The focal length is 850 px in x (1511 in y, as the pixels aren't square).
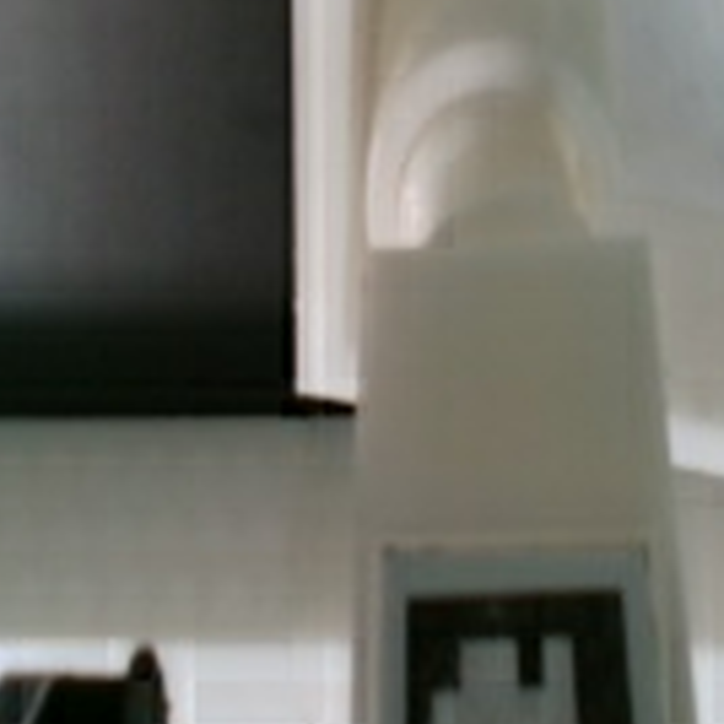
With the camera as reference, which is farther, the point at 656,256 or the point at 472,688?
the point at 656,256

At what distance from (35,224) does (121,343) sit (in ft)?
0.066

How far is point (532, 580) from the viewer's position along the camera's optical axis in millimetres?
74

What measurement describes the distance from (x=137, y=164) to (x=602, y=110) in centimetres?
8.6

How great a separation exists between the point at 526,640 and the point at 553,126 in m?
0.035

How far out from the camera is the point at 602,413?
0.252 ft

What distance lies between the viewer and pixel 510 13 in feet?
0.301

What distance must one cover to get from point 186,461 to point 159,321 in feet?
0.057

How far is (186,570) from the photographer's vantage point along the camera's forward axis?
16.5 centimetres

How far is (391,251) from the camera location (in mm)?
84

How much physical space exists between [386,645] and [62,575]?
0.110m

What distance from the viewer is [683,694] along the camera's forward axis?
0.069m

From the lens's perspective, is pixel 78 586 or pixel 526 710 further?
pixel 78 586

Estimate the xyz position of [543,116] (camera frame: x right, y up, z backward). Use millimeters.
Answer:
(20, 15, -92)

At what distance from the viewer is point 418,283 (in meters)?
0.083

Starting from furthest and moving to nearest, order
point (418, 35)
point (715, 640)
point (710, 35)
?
point (715, 640)
point (710, 35)
point (418, 35)

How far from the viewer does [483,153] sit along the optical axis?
0.091m

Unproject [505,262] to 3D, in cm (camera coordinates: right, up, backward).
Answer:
(1.4, 0.5, -8.3)

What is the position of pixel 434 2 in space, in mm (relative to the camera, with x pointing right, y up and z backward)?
(8, 23, -96)

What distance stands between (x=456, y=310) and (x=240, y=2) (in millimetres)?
64

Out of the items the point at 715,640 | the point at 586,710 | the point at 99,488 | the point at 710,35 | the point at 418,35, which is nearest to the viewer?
the point at 586,710

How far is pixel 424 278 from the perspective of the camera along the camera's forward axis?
0.273ft
